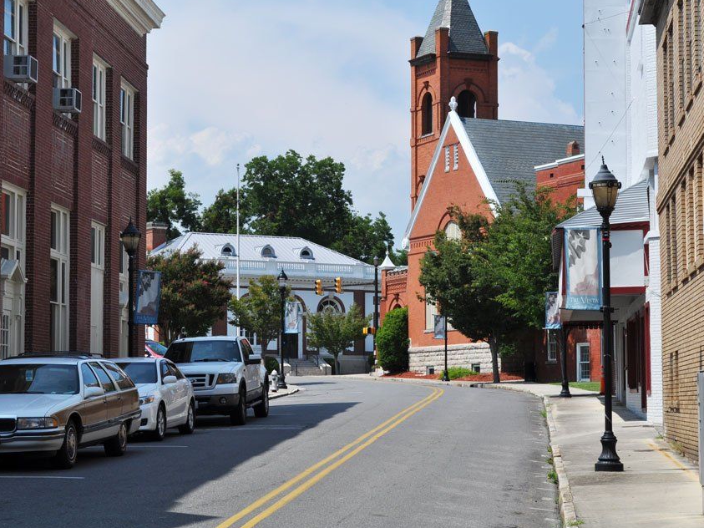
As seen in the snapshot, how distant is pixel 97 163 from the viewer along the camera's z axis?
31.9 meters

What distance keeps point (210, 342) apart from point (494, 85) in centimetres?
5673

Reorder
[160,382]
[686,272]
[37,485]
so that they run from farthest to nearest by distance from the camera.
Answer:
[160,382] → [686,272] → [37,485]

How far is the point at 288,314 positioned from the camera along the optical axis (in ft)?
197

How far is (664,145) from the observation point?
68.1 ft

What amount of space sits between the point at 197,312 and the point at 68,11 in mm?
27985

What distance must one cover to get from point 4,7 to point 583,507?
18.3m

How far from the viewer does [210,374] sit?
24.8 metres

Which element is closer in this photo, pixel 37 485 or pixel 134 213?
pixel 37 485

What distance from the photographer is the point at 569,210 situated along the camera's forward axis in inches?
1833

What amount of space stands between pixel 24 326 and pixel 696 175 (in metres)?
15.8

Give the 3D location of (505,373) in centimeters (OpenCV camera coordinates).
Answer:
(793, 567, 6051)

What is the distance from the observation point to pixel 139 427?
20.3 m

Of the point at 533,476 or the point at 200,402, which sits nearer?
the point at 533,476

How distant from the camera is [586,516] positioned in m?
11.5

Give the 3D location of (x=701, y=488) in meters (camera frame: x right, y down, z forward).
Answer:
(3.65, 2.34, 12.23)

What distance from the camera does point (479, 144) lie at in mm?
68719

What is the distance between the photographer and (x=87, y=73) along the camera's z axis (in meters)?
30.6

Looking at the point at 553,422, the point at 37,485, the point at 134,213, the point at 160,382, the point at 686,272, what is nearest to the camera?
the point at 37,485

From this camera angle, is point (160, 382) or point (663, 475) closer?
point (663, 475)

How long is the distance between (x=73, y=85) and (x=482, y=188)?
3895 centimetres

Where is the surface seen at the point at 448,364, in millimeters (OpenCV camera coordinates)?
(5478, 5739, 66864)

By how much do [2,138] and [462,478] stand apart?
14176 mm
